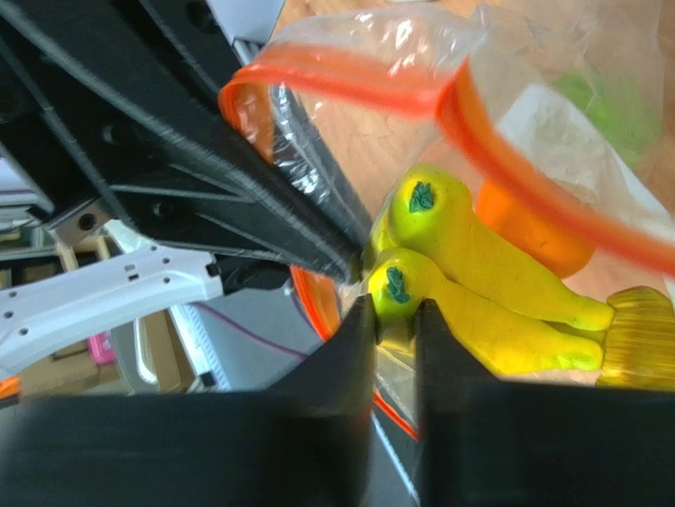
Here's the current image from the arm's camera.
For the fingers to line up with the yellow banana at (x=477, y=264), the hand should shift 2.9 centimeters to the right.
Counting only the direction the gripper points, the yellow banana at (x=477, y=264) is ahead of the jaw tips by 1.1 centimeters.
